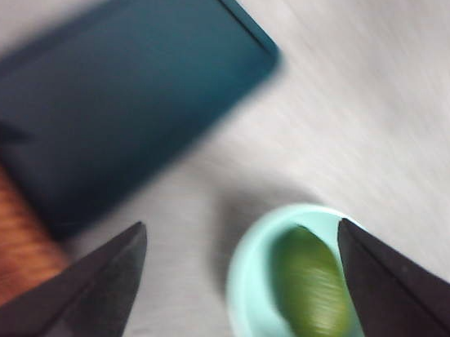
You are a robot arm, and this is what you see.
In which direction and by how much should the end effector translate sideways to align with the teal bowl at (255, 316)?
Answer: It's 0.3 in to the right.
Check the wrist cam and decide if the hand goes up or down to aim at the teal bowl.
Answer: Down, toward the teal bowl.
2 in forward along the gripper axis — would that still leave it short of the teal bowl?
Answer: yes
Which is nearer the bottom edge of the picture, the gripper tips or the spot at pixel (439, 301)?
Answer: The spot at pixel (439, 301) is nearer the bottom of the picture than the gripper tips.
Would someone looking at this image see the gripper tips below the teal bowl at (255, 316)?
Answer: No.
